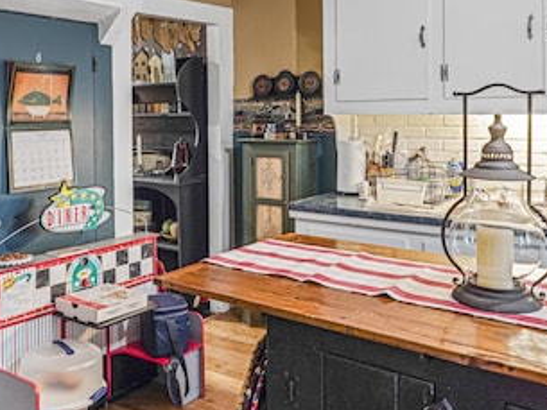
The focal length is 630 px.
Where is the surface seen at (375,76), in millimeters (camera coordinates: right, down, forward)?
(575, -732, 3566)

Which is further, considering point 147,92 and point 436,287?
point 147,92

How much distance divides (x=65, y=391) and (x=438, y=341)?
183 cm

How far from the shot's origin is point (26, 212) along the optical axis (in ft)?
10.0

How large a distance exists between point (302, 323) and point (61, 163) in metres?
2.05

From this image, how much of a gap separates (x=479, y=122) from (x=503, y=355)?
2508 millimetres

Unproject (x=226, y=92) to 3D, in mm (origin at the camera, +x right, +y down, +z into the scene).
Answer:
(-331, -800, 4435)

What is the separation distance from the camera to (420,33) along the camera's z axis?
11.2ft

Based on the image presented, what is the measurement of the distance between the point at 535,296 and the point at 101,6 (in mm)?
2506

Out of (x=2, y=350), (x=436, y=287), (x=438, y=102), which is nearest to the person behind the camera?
(x=436, y=287)

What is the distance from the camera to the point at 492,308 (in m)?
1.47

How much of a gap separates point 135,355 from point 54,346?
20.2 inches

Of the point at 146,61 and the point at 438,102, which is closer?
the point at 438,102

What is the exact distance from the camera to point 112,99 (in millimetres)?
3442

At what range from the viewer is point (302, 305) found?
155 cm

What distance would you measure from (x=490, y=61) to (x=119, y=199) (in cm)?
211

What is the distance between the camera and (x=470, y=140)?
362 centimetres

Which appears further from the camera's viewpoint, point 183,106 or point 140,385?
point 183,106

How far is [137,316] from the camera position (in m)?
3.07

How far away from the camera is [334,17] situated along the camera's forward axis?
3670 mm

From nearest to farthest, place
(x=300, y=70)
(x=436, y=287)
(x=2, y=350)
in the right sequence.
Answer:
(x=436, y=287) < (x=2, y=350) < (x=300, y=70)

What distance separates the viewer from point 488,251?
1520 millimetres

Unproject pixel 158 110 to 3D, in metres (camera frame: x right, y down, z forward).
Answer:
(-0.83, -0.69, 4.52)
